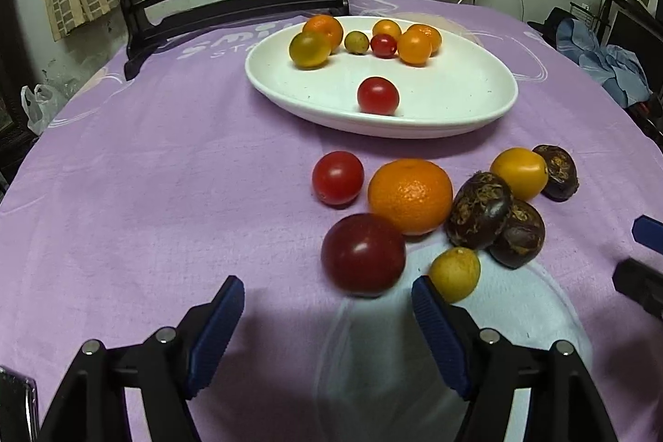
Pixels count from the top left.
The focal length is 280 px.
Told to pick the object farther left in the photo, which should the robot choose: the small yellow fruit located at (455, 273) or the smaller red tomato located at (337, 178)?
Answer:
The smaller red tomato
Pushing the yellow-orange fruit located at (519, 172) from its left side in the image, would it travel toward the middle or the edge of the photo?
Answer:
The edge
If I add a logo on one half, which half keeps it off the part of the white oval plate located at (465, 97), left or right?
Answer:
Left
